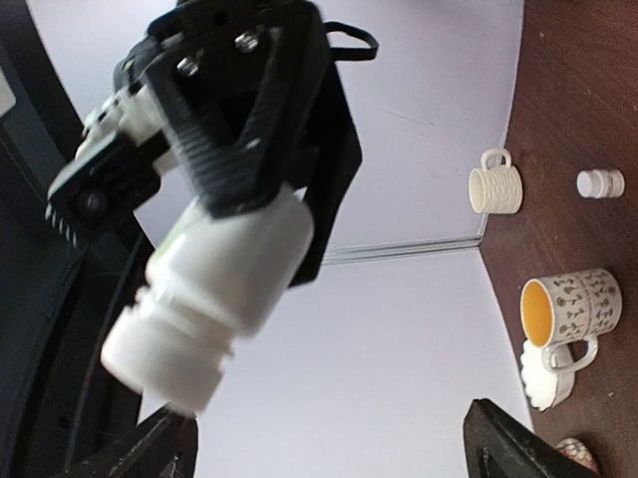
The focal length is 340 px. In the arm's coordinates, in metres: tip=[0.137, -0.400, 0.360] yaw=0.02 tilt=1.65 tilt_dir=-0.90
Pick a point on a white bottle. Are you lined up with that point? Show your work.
White bottle: at (220, 273)
Going straight down, the gripper lands: right of the image
Error right in the image: about -0.051 m
Error up in the image: about -0.029 m
Image right, in the arm's axes = (cos(yaw), sin(yaw)) = (cos(0.02), sin(0.02)) = (1.000, 0.020)
Image up, in the arm's axes = (-sin(yaw), cos(yaw)) = (-0.020, 1.000)
Move = error right * image right + error up * image up = -0.051 * (1.000, 0.020) + (-0.029) * (-0.020, 1.000) = (-0.050, -0.030) m
Goal = tip + move = (0.137, -0.400) + (-0.050, -0.030) = (0.087, -0.430) m
Length of the move = sqrt((-0.050)^2 + (-0.030)^2) = 0.058 m
Lined up (within 0.02 m)? 0.058 >= 0.02, so no
